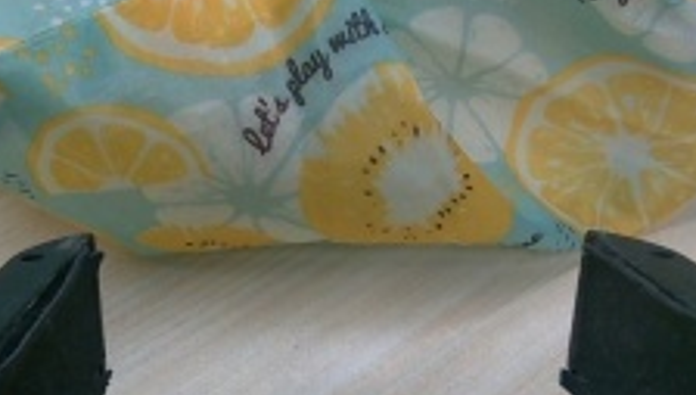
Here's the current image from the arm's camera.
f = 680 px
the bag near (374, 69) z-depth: 12.8 centimeters
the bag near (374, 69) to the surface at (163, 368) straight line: 7.7 centimeters
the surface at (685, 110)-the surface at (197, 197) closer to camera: the surface at (197, 197)
